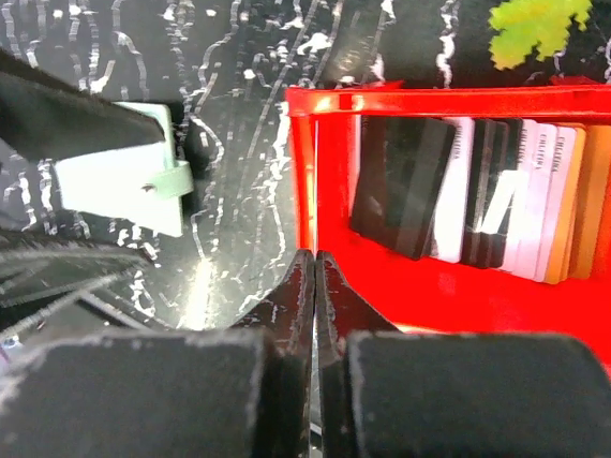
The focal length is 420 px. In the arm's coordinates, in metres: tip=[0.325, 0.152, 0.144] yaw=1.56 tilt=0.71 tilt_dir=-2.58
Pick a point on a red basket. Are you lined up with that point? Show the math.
Red basket: pixel (607, 310)
Spot straight below the gripper: (401, 186)
Error right in the image: about 0.111 m
Error up in the image: about -0.051 m
Image right, in the arm's axes = (cos(yaw), sin(yaw)) = (cos(1.56), sin(1.56)) = (0.011, 1.000)
Image up, in the arm's axes = (-sin(yaw), cos(yaw)) = (-1.000, 0.011)
Move = error right * image right + error up * image up = 0.111 * (0.011, 1.000) + (-0.051) * (-1.000, 0.011) = (0.052, 0.110) m
New position = tip + move = (0.325, 0.152) + (0.052, 0.110) = (0.377, 0.262) m
Distance to move = sqrt(0.052^2 + 0.110^2) = 0.122 m
Lined up (within 0.02 m)? 0.122 >= 0.02, so no
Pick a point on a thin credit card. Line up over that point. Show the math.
Thin credit card: pixel (539, 179)
Spot straight below the gripper: (401, 186)
Error right in the image: about 0.073 m
Error up in the image: about 0.012 m
Image right, in the arm's axes = (cos(yaw), sin(yaw)) = (cos(1.56), sin(1.56)) = (0.011, 1.000)
Image up, in the arm's axes = (-sin(yaw), cos(yaw)) = (-1.000, 0.011)
Move = error right * image right + error up * image up = 0.073 * (0.011, 1.000) + 0.012 * (-1.000, 0.011) = (-0.011, 0.073) m
New position = tip + move = (0.325, 0.152) + (-0.011, 0.073) = (0.314, 0.225) m
Distance to move = sqrt((-0.011)^2 + 0.073^2) = 0.074 m
Lined up to begin with (within 0.02 m)? 0.074 >= 0.02, so no
